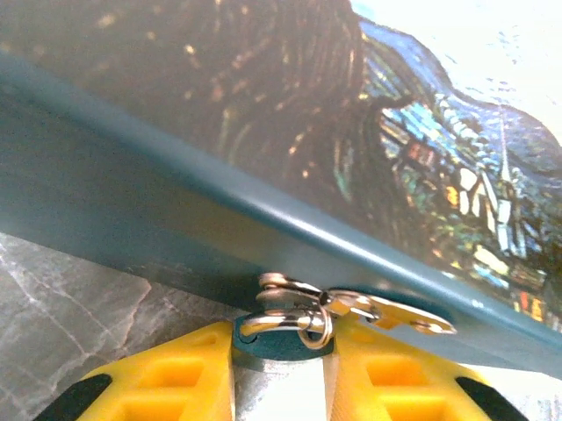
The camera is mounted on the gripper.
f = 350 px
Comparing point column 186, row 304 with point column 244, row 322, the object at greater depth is point column 186, row 304.
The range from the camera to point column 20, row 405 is 74 mm.
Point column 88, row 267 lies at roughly 88 mm from the camera.
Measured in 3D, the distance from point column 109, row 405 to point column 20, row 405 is 36 mm.
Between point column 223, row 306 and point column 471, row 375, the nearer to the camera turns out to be point column 471, row 375.
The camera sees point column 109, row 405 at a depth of 56 mm.
